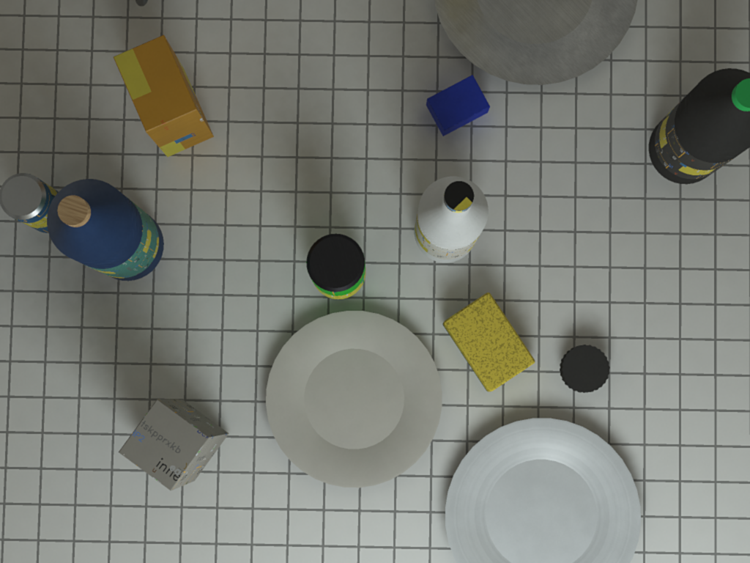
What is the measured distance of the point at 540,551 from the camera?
1.697 metres

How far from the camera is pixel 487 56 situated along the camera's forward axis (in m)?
1.739

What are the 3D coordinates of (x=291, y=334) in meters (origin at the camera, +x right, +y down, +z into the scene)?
(-0.101, 0.064, 1.725)

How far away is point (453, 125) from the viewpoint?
1.707 m

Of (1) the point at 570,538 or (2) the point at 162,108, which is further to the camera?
(1) the point at 570,538

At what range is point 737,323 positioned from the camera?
5.655 ft

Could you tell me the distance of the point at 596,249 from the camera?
1.732 metres

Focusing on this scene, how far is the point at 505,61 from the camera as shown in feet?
5.707

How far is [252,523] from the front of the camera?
1706 millimetres

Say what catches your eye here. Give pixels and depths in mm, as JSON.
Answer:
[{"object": "bottle", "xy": [450, 218], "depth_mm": 1497}, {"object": "box", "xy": [173, 443], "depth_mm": 1519}]

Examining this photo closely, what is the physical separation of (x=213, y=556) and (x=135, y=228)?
42.3 centimetres

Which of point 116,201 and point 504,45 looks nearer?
point 116,201

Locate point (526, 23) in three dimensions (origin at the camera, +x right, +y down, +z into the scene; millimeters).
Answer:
(186, -316, 1752)

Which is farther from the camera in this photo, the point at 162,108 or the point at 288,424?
the point at 288,424

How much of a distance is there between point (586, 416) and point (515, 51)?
44.9cm

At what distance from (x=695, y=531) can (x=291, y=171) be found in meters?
0.647

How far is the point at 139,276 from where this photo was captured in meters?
1.715

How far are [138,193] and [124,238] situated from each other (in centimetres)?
24.9
